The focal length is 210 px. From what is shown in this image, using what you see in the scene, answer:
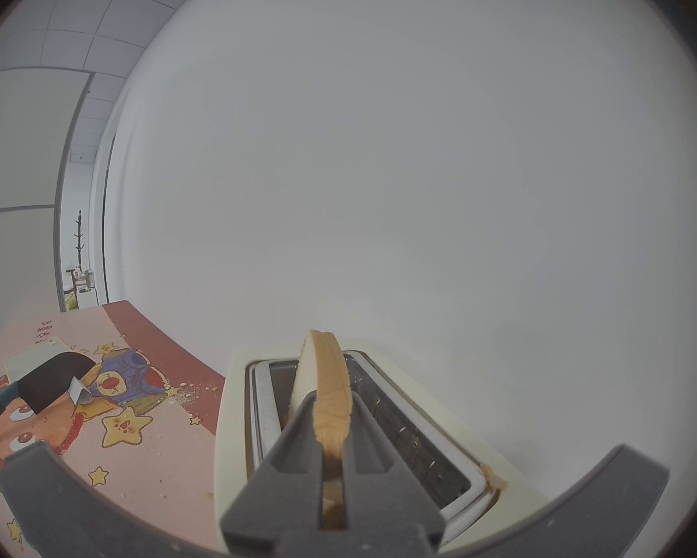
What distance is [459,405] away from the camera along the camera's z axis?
0.18 meters

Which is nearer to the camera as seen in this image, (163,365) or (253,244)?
(253,244)

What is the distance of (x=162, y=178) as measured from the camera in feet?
1.23

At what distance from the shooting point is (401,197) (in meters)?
0.18

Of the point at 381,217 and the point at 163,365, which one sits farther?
the point at 163,365

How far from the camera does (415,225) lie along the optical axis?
0.18m

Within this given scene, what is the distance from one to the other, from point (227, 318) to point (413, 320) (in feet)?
0.91

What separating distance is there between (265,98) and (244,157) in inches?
3.68

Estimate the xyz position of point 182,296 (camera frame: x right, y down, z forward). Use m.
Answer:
(-0.344, 0.034, 0.362)

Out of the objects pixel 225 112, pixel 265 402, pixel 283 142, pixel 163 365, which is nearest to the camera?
pixel 265 402

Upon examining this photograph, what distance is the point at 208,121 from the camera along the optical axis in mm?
284

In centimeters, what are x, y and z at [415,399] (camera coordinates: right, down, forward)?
(4.3, 7.6, 11.9)

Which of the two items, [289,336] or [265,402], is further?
[289,336]

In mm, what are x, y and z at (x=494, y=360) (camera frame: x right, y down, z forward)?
(131, 71, 159)

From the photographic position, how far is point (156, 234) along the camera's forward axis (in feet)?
1.33

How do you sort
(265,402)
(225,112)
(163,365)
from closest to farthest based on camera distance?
(265,402) < (225,112) < (163,365)

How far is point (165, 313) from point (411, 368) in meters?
0.57

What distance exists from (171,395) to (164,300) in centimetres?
27.6

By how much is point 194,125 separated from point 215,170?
0.569 ft

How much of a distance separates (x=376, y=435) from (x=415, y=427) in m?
0.05

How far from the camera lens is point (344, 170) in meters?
0.20

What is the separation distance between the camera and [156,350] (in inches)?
14.02

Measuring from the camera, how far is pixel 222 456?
0.215 feet
